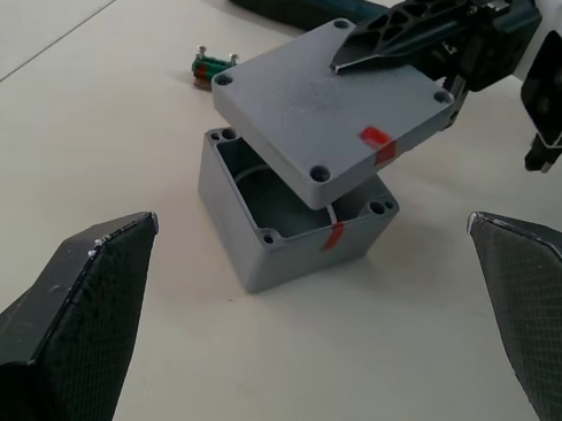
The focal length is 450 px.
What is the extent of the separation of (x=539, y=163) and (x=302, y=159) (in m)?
0.139

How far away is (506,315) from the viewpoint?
0.090 m

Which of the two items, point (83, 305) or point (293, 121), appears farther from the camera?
point (293, 121)

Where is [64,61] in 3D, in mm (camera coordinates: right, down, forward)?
(-144, -100, 294)

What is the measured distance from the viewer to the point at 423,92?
0.586ft

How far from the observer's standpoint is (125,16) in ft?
1.108

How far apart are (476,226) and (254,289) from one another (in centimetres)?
13.6

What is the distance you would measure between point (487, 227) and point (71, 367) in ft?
0.271

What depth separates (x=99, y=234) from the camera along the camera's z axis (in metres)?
0.078

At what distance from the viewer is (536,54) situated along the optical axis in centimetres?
19.6

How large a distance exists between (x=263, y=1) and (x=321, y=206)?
25.5cm

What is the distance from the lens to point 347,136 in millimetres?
166

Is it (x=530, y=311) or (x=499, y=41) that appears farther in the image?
(x=499, y=41)

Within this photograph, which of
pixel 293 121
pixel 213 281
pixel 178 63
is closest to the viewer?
pixel 293 121

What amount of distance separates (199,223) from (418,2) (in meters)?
0.150

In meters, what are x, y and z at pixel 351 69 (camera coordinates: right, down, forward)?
(0.029, -0.058, 0.185)

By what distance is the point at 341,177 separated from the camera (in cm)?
15.9

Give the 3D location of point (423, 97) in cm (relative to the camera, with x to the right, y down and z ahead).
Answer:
(5.6, -4.5, 17.7)

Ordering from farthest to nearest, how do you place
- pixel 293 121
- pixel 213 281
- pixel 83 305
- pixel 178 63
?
pixel 178 63
pixel 213 281
pixel 293 121
pixel 83 305

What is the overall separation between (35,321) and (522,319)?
0.263 feet

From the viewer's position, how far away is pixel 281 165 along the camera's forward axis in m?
0.164

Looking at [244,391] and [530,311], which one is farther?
[244,391]

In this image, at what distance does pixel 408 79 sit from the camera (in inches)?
7.19
